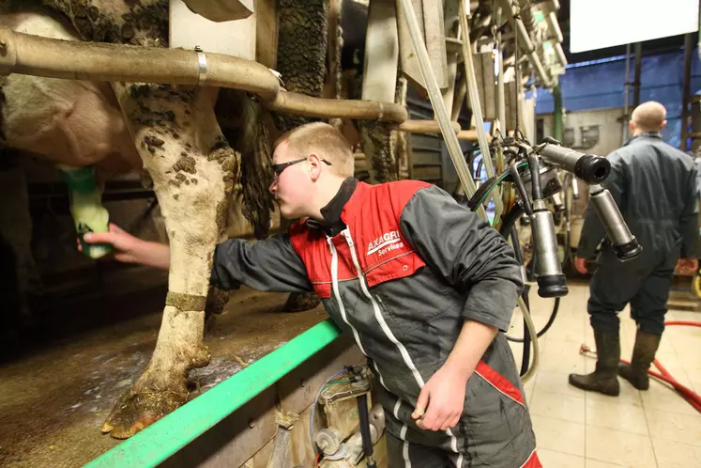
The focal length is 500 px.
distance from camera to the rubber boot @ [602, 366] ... 2.8 m.
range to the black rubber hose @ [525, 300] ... 2.1 m.
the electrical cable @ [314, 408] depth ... 1.6 m.
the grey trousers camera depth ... 2.7 m.
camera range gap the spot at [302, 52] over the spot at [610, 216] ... 0.5 m.
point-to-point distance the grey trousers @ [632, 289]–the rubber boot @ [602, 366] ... 0.5 m.
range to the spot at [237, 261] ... 1.5 m.
